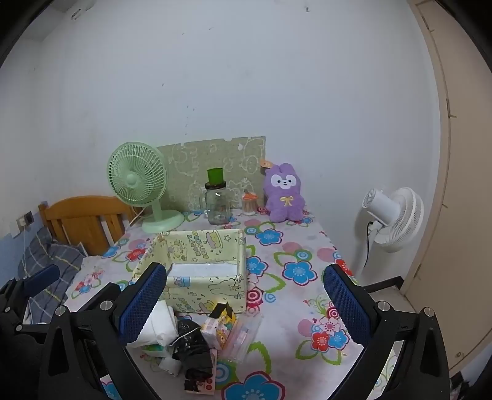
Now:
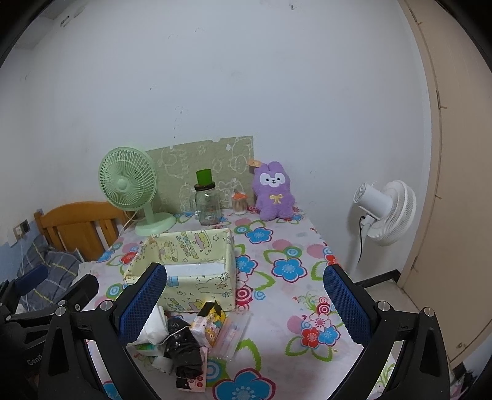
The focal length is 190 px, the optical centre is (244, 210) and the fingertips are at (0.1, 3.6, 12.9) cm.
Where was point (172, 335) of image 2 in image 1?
[183, 337]
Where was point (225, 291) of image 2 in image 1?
[238, 293]
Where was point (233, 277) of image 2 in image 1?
[245, 279]
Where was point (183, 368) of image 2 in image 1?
[193, 371]
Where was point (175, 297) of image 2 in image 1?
[185, 297]
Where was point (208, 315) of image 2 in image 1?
[220, 317]
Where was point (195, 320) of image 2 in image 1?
[207, 321]
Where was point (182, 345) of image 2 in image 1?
[192, 347]
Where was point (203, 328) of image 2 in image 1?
[215, 330]
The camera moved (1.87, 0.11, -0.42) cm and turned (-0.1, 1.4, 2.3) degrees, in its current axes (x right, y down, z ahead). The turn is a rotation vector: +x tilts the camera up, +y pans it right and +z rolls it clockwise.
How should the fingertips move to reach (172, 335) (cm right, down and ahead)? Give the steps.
Match in image 1: (183, 337)
Lens distortion: too large to triangulate
Depth by eye ≈ 21.9 cm
Right of the camera ≈ -10.5 cm
Down from the camera ≈ 18.2 cm
Offset = (right, down, depth) - fingertips = (-10.5, 18.2, 21.9) - (0.1, 3.6, 12.9) = (-10.6, 14.6, 9.0) cm
Would closing now pinch that exact spot? no
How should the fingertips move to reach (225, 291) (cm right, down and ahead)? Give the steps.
Match in image 1: (238, 293)
Lens distortion: too large to triangulate
Depth by eye ≈ 28.9 cm
Right of the camera ≈ -3.1 cm
Down from the camera ≈ 13.2 cm
Offset = (right, down, depth) - fingertips = (-3.1, 13.2, 28.9) - (0.1, 3.6, 12.9) = (-3.2, 9.6, 16.0) cm
Would closing now pinch that exact spot? no
